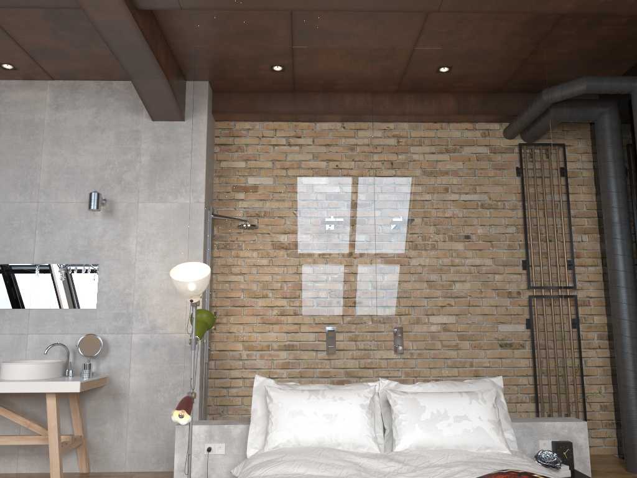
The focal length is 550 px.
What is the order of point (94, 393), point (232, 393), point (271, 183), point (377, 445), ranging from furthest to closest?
point (94, 393), point (271, 183), point (232, 393), point (377, 445)

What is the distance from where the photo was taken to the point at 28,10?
3.90 meters

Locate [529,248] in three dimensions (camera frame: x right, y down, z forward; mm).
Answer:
(1603, 73, 4200)

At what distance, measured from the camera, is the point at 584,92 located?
4353 mm

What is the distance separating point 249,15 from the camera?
3969 millimetres

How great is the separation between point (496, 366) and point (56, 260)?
3696mm

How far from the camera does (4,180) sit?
15.8ft

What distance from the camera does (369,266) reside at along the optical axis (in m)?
4.15

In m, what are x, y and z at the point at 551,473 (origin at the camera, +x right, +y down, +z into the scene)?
(1.26, 1.27, 2.98)

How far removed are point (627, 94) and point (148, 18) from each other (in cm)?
403

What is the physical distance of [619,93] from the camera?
4361 mm

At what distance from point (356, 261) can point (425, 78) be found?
1580 millimetres

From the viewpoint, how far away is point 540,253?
4.20 m

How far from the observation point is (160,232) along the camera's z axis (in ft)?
15.7

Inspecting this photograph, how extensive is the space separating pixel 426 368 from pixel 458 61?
2.43m

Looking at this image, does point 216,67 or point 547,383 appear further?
point 216,67

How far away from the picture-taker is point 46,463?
4460mm

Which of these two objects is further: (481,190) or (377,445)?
(481,190)

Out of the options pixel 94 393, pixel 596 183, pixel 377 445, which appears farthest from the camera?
pixel 596 183

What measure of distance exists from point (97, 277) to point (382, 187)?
99.4 inches

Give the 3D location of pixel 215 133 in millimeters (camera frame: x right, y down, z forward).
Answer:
(-799, -819, 4284)

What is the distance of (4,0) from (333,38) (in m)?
2.25

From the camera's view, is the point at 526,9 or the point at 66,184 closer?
the point at 526,9
